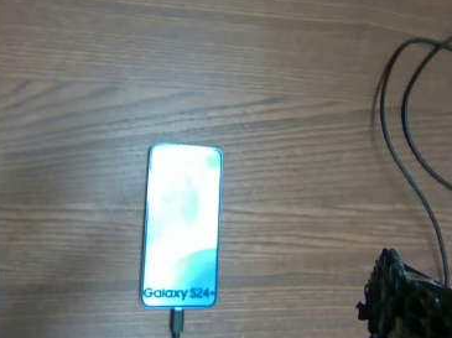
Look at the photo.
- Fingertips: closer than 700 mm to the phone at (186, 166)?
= Yep
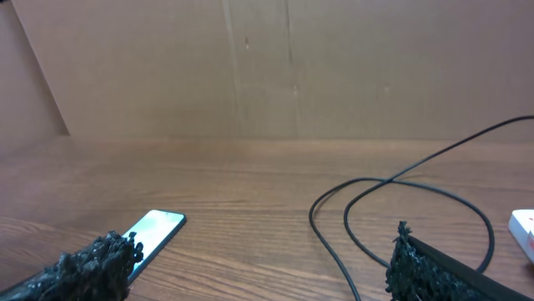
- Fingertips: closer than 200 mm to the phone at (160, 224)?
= Nope
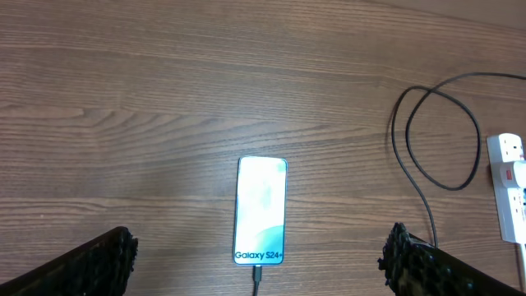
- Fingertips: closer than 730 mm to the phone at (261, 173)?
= Yep
